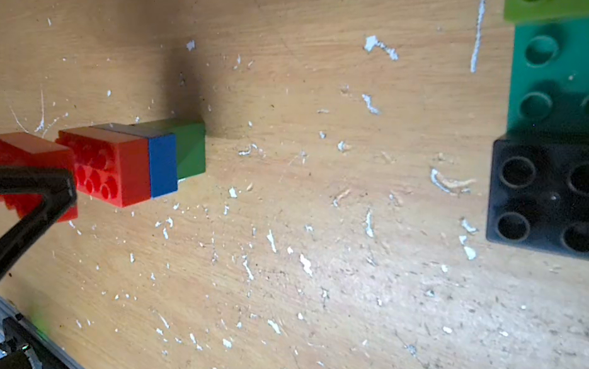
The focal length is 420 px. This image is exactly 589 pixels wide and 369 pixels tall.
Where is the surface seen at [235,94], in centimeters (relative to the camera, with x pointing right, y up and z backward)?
(-3.5, 4.9, -24.4)

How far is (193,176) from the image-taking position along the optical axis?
264mm

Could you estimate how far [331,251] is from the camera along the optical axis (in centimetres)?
23.1

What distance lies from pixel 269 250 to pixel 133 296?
0.545 feet

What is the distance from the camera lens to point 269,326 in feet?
0.872

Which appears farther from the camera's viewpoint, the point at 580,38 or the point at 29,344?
the point at 29,344

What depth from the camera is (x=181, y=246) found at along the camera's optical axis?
300 mm

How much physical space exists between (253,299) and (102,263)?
0.182 m

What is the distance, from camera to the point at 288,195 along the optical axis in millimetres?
238

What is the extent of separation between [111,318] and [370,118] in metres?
0.310

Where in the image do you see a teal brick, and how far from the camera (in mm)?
(574,76), 147 mm

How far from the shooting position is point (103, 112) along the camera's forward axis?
1.056 ft

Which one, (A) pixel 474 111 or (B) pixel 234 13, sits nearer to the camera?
(A) pixel 474 111

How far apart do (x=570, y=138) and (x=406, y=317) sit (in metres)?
0.105

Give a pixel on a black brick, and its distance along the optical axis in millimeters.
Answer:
(555, 194), 139 millimeters

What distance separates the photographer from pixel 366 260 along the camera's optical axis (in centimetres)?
22.1

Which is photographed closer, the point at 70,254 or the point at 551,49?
the point at 551,49

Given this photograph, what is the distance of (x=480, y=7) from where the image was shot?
17.4 centimetres

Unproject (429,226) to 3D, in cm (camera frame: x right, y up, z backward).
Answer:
(5.5, -1.7, -20.1)
